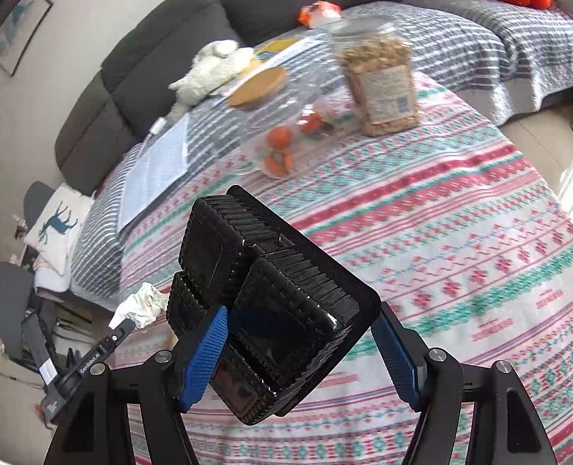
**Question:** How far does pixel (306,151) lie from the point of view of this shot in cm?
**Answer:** 31.3 cm.

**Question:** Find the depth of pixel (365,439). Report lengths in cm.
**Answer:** 14.3 cm.

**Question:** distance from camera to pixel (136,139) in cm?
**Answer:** 87.4 cm.

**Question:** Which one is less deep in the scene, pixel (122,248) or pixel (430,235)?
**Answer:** Pixel (430,235).

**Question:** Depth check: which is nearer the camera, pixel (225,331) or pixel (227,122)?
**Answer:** Pixel (225,331).

